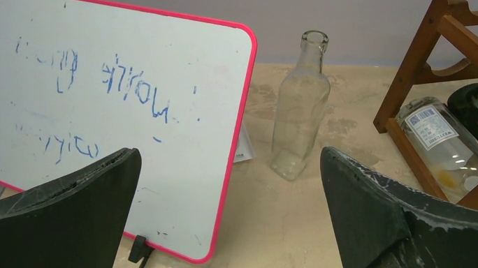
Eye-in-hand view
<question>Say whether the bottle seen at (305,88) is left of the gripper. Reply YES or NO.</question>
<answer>NO.</answer>
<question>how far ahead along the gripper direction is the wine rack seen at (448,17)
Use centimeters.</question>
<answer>26.5</answer>
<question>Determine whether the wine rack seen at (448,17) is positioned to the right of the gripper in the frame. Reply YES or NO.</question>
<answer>YES.</answer>
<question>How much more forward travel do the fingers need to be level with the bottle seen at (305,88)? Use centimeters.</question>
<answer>18.0</answer>
